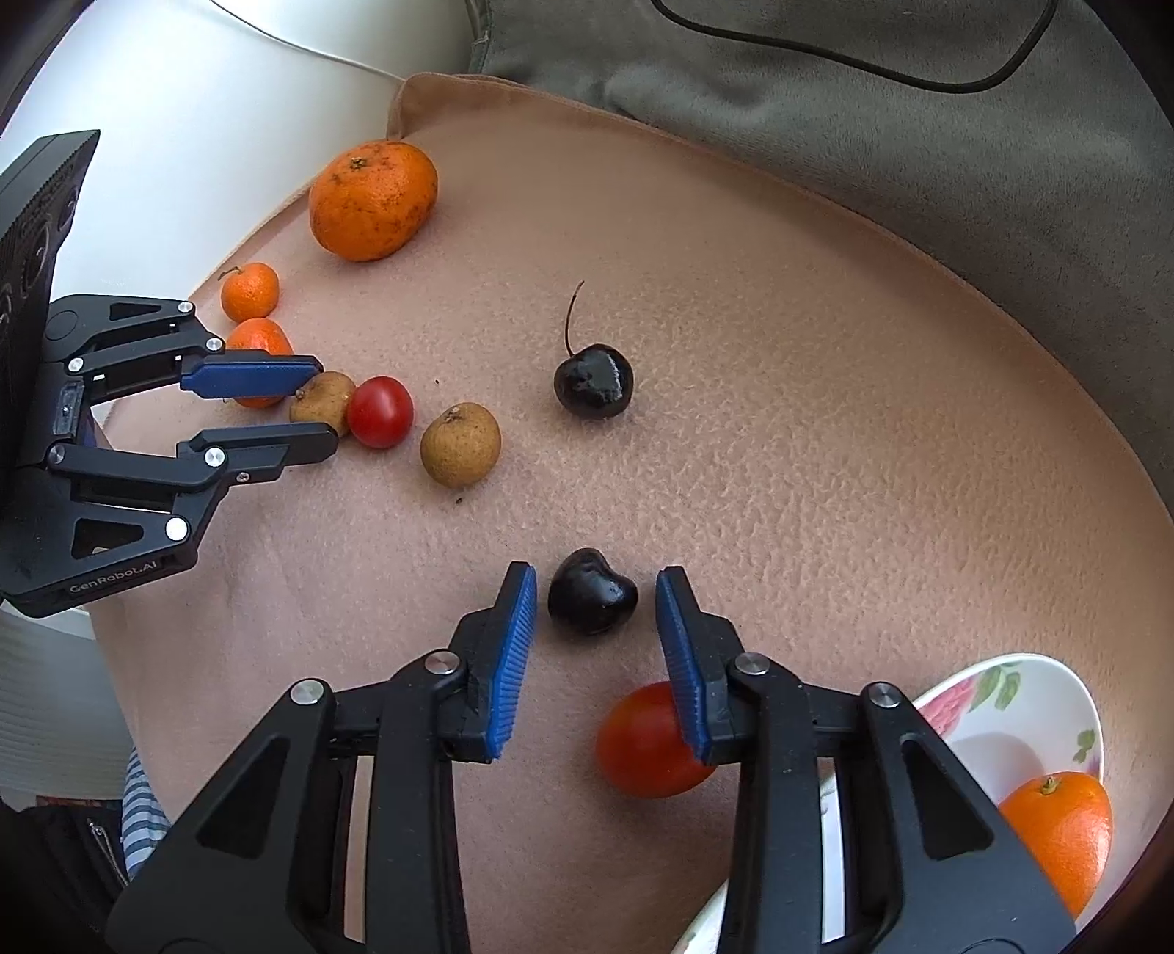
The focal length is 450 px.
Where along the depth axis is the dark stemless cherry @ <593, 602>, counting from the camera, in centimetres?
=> About 11.3 cm
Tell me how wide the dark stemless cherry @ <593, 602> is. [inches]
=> About 0.9 in
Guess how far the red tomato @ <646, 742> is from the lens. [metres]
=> About 0.089 m
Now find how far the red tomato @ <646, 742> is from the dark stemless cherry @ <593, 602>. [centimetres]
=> About 3.9 cm
